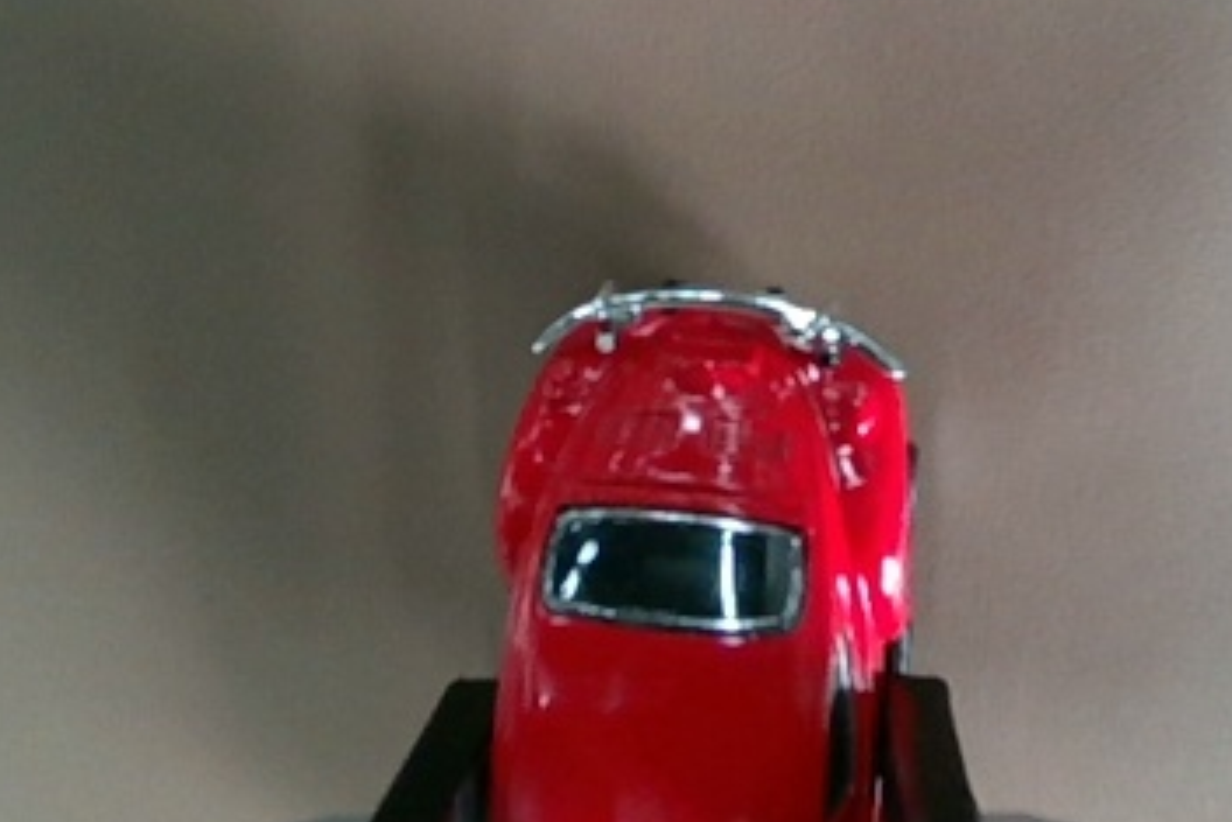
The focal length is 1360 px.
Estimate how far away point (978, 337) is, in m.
0.149
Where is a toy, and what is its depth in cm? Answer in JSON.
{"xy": [680, 575], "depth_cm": 12.6}
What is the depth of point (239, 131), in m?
0.163
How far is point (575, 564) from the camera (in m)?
0.128
